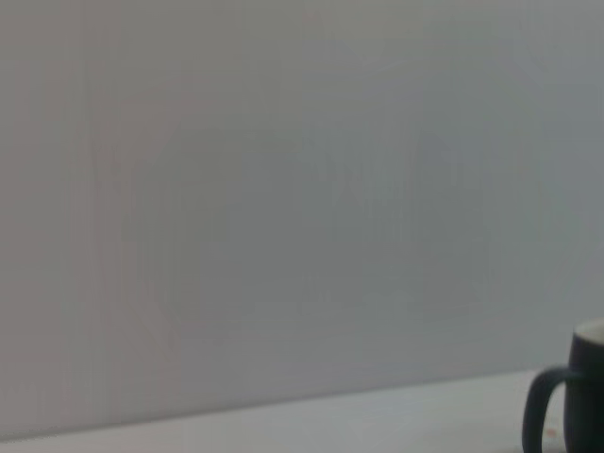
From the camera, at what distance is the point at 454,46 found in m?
0.510

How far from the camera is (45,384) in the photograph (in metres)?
0.462

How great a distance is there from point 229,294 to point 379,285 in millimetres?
136

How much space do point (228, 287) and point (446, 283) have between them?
0.202m

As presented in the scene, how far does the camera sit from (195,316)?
48.3 cm

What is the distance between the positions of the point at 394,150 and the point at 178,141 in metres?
0.186

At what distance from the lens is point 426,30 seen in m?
0.501

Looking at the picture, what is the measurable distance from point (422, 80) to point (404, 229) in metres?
0.132

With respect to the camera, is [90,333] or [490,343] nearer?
[90,333]

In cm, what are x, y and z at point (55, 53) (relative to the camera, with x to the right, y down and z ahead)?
(-17.9, -13.1, 43.3)

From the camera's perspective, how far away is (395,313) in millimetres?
525

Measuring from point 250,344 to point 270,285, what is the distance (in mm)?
54

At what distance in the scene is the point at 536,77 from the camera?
1.748ft

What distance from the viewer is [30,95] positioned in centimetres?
43.2

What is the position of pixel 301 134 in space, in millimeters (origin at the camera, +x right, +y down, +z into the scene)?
(5, -80, 486)

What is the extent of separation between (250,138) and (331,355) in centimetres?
20.5

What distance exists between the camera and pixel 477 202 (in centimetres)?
53.3

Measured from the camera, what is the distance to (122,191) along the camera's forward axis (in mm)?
458

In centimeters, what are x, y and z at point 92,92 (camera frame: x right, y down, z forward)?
(-15.5, -10.5, 44.3)

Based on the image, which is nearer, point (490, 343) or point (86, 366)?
point (86, 366)
